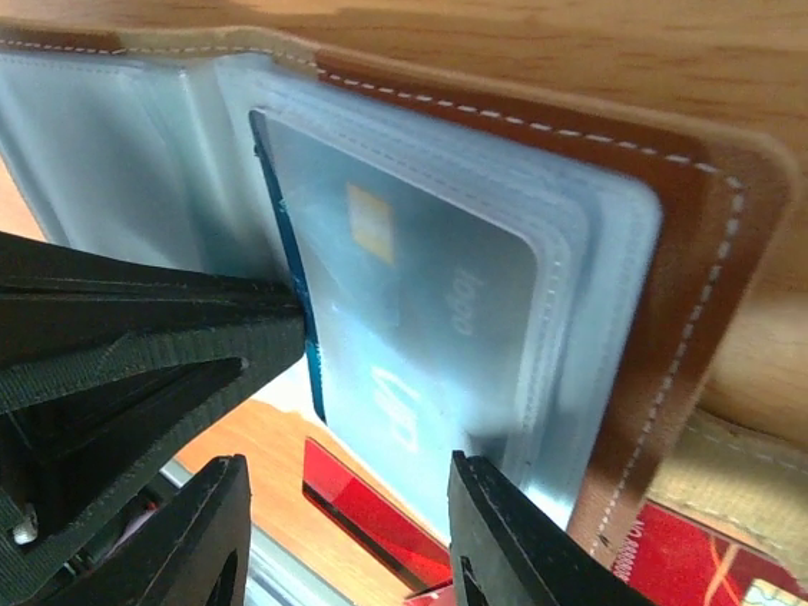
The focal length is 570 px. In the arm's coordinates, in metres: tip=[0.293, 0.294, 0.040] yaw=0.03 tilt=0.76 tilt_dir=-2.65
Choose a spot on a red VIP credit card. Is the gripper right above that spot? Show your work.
Red VIP credit card: pixel (719, 586)
Where the gripper would land: (416, 411)
Error right in the picture: about 0.056 m
Error up in the picture: about -0.013 m
Picture right, in the arm's axes = (cos(yaw), sin(yaw)) = (cos(0.03), sin(0.03)) = (1.000, 0.030)
Picture up, in the arm's axes = (-sin(yaw), cos(yaw)) = (-0.030, 1.000)
Move = error right * picture right + error up * picture up = 0.056 * (1.000, 0.030) + (-0.013) * (-0.030, 1.000) = (0.056, -0.011) m
New position = tip + move = (0.293, 0.294) + (0.056, -0.011) = (0.349, 0.283) m
Distance to move = sqrt(0.056^2 + (-0.011)^2) = 0.057 m
Lined up (within 0.02 m)? 0.057 >= 0.02, so no
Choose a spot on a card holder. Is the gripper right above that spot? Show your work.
Card holder: pixel (131, 159)
Where the gripper would land: (416, 411)
Error right in the picture: about -0.065 m
Error up in the picture: about 0.032 m
Picture right, in the arm's axes = (cos(yaw), sin(yaw)) = (cos(0.03), sin(0.03)) = (1.000, 0.030)
Picture up, in the arm's axes = (-sin(yaw), cos(yaw)) = (-0.030, 1.000)
Move = error right * picture right + error up * picture up = -0.065 * (1.000, 0.030) + 0.032 * (-0.030, 1.000) = (-0.066, 0.030) m
New position = tip + move = (0.293, 0.294) + (-0.066, 0.030) = (0.227, 0.324) m
Distance to move = sqrt((-0.066)^2 + 0.030^2) = 0.072 m
Lined up (within 0.02 m)? 0.072 >= 0.02, so no
